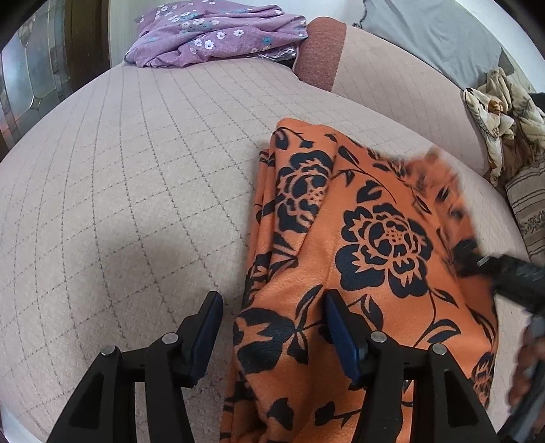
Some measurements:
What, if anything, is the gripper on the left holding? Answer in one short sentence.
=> The gripper on the left isn't holding anything.
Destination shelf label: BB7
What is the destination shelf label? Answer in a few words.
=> BB7
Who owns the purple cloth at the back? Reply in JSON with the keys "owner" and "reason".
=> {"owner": null, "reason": "A photo can't show who owns the cloth."}
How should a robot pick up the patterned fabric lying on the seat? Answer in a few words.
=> Pinch a raised fold and lift gently.
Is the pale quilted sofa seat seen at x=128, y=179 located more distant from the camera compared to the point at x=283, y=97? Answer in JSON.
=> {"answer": false}
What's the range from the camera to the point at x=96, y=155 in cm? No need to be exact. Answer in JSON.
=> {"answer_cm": 17}
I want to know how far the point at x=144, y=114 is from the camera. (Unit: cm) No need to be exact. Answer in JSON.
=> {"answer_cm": 23}
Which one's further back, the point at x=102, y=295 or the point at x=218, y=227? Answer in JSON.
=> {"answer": "point at x=218, y=227"}
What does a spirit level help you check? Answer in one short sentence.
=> It helps you check whether a surface is level or upright.
